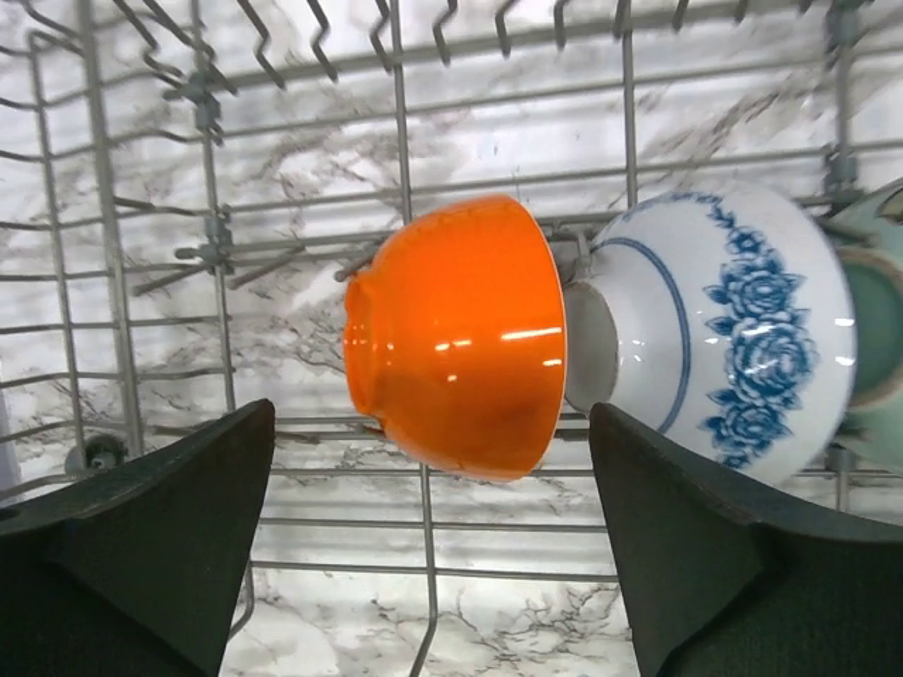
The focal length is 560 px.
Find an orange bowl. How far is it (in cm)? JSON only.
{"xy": [456, 342], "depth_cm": 18.1}
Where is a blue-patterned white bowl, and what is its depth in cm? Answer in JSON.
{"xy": [713, 327], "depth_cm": 16.3}
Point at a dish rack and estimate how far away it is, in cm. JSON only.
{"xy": [227, 257], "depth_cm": 29.7}
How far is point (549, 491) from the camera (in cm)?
31.1
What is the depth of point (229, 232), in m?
0.303
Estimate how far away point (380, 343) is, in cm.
18.9
